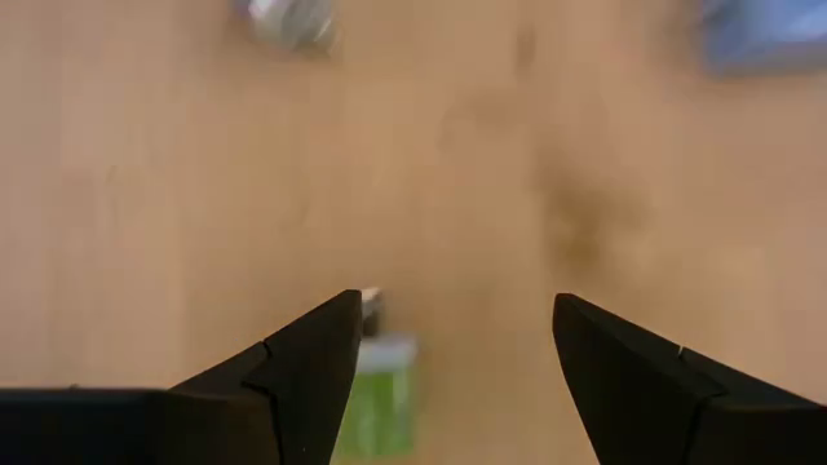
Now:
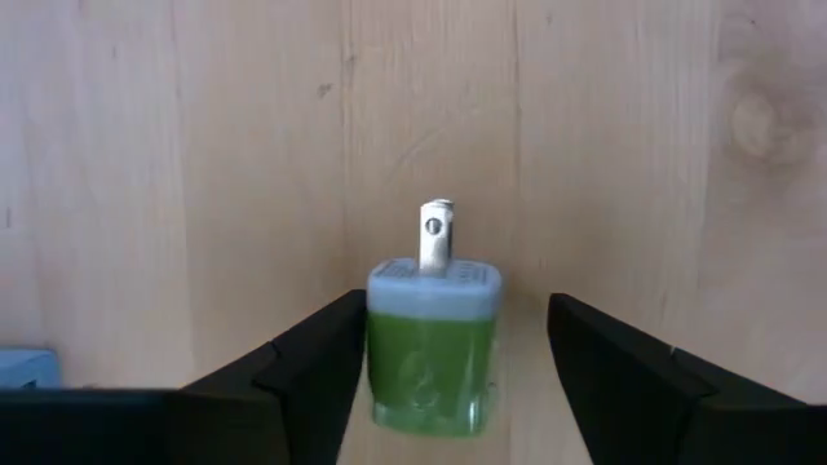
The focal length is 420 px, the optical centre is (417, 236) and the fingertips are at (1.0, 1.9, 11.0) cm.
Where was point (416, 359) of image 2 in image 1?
[359, 400]
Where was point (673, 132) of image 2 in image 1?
[518, 236]
